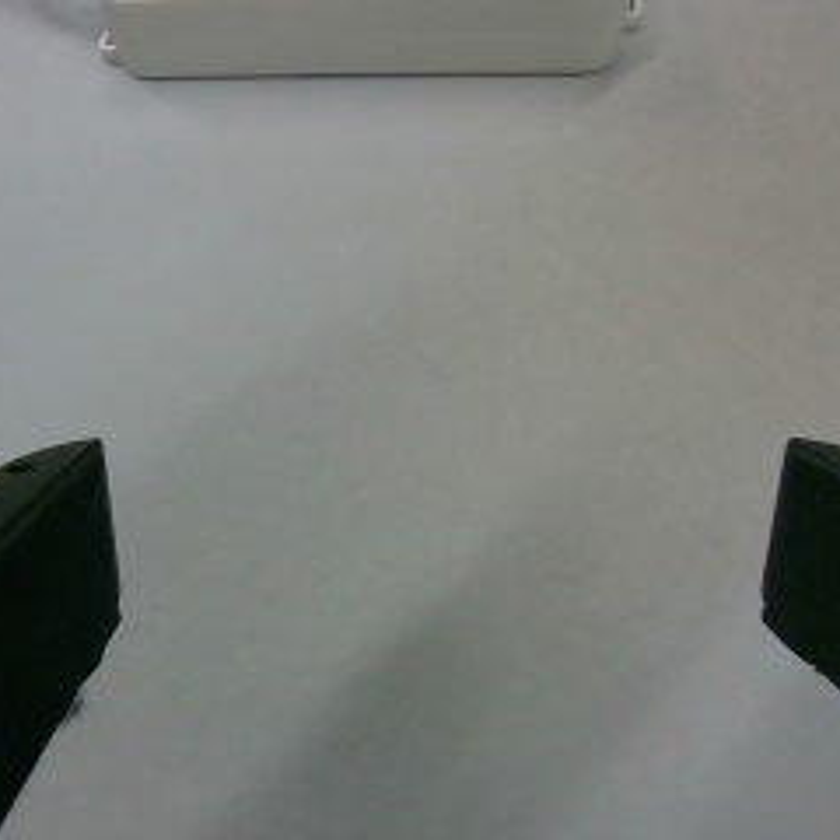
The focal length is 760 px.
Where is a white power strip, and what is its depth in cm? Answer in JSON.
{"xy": [176, 40], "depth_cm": 24.7}
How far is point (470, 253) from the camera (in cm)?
21.1
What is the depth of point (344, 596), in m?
0.162
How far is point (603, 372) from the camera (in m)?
0.188
